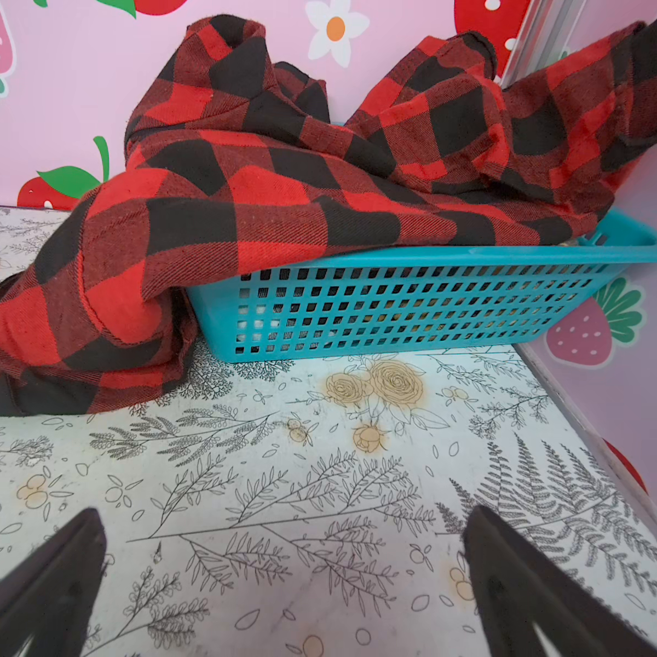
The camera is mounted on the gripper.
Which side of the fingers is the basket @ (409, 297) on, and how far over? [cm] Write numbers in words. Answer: Right by eight centimetres
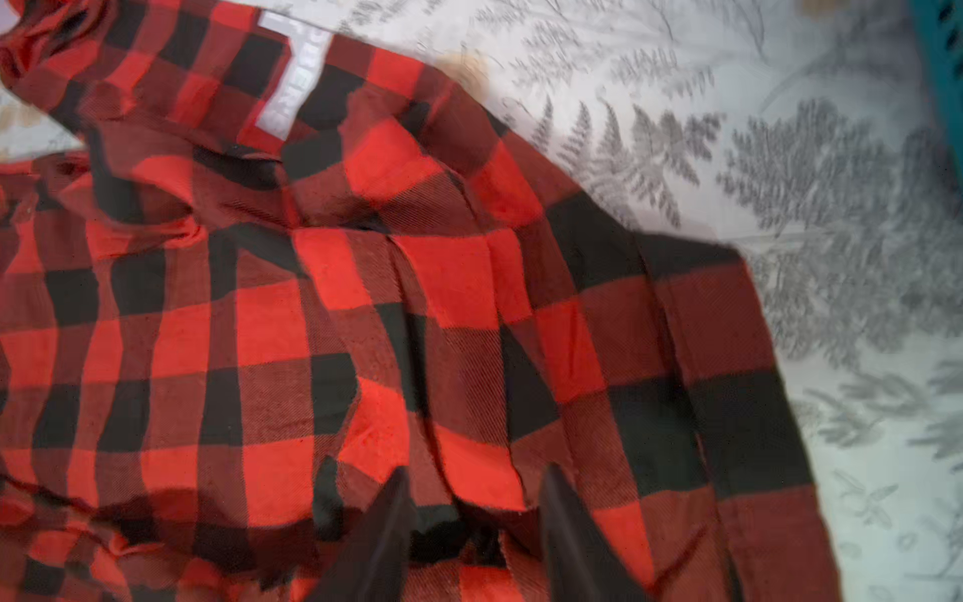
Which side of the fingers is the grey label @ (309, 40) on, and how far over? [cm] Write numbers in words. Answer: Left by eleven centimetres
